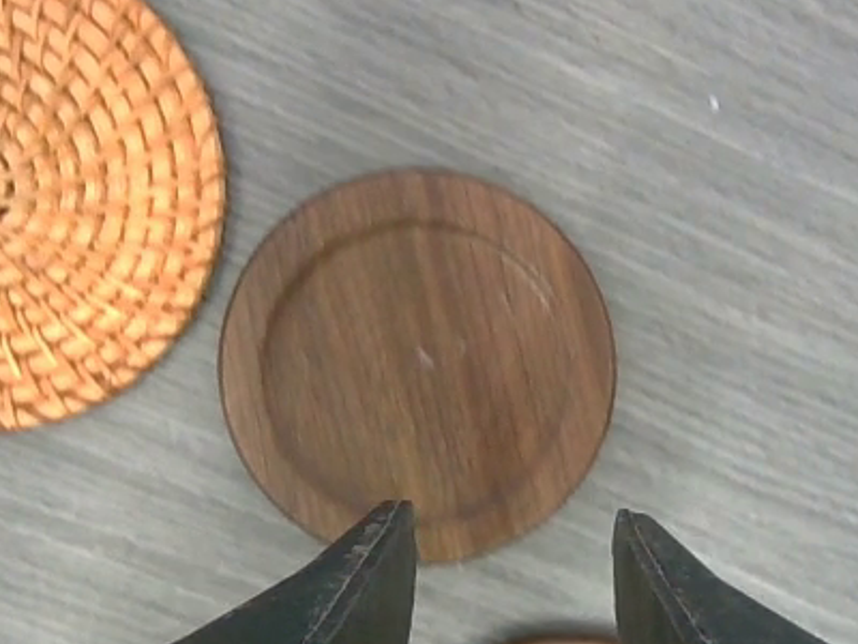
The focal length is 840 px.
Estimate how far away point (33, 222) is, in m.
0.182
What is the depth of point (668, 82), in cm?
19.6
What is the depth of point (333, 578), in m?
0.105
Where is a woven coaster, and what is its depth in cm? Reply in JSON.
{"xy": [31, 224], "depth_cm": 18.2}
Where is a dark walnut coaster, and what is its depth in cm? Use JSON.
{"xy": [417, 353], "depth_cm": 19.1}
